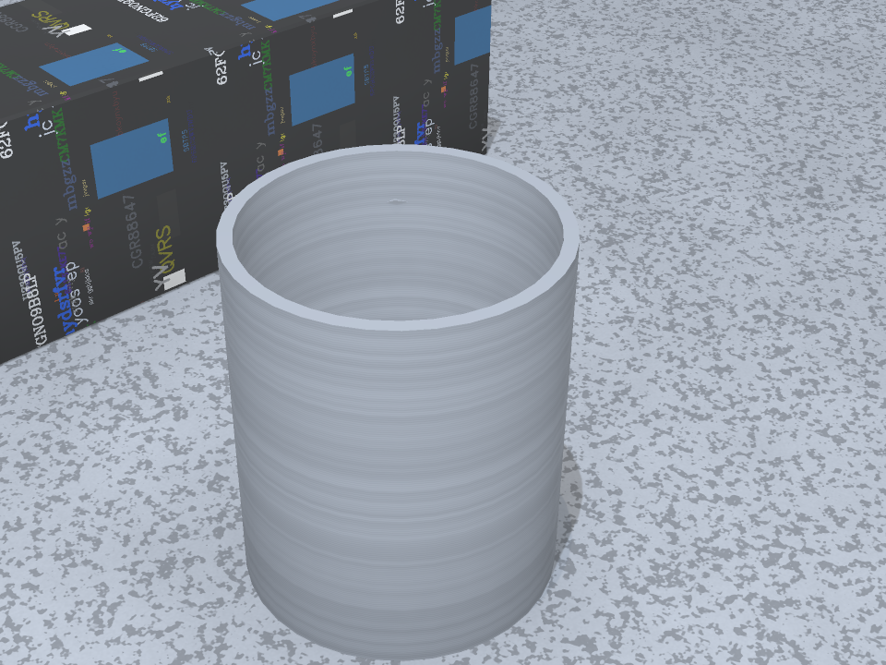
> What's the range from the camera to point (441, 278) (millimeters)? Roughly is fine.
309
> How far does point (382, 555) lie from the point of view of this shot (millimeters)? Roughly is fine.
269
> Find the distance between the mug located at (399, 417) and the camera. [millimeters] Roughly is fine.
249
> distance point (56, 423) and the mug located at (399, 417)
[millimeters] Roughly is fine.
132
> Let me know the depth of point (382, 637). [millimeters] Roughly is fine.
282
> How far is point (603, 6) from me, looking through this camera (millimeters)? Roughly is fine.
575
